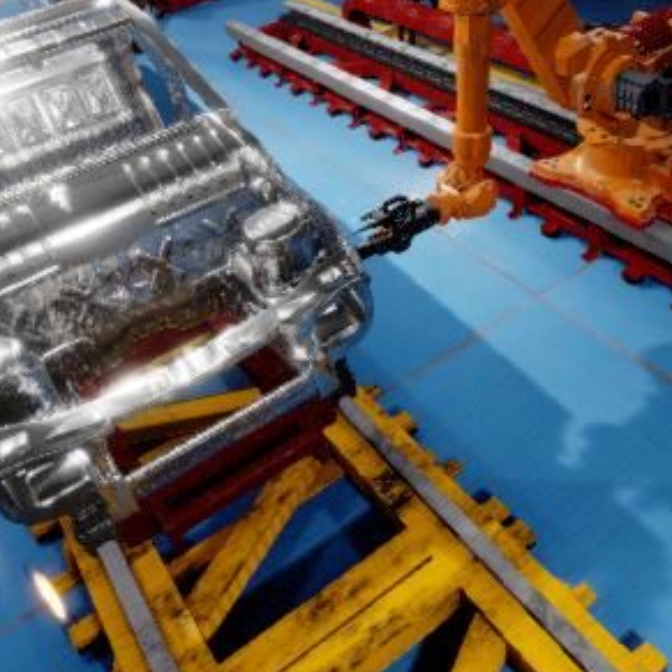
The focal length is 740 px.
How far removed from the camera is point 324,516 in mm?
3428

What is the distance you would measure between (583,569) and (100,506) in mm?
1967

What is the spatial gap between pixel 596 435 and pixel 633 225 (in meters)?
1.22

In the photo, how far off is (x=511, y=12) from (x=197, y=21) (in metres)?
6.42

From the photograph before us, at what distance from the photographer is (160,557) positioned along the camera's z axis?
3.21 m

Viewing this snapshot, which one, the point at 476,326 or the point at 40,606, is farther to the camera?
the point at 476,326

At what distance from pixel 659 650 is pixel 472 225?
2.85 m

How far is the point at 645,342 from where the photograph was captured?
3848 millimetres

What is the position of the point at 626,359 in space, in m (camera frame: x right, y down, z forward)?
(1.52, 0.11, 3.79)

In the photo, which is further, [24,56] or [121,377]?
[121,377]

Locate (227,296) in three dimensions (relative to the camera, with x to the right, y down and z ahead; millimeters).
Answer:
(-538, -210, 3747)

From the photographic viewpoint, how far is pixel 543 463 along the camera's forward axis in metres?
3.43

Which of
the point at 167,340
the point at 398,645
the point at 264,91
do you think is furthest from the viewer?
the point at 264,91

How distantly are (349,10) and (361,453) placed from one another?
521 centimetres

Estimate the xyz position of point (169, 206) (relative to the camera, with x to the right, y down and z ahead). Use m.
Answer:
(-0.76, -0.61, 3.43)

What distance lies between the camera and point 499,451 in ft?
11.5

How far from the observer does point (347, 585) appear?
2.92m

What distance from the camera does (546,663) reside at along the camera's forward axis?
8.48 ft

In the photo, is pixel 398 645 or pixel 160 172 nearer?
pixel 398 645

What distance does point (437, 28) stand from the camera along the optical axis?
19.7 ft

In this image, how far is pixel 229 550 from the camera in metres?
3.19

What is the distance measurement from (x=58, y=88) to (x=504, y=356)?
12.3ft

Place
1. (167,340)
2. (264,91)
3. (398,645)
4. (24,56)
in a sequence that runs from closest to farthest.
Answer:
(398,645) → (24,56) → (167,340) → (264,91)
